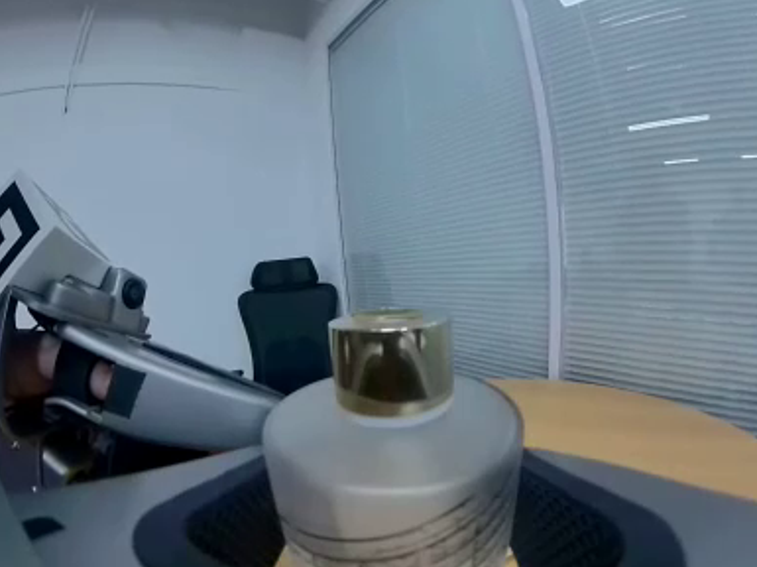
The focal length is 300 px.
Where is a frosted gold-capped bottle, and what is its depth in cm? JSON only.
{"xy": [394, 459], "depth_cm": 5.7}
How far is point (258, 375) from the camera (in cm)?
143.8
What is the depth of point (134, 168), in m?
1.121
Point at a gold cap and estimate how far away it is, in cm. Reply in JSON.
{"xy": [394, 357], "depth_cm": 6.3}
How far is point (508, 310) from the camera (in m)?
0.927
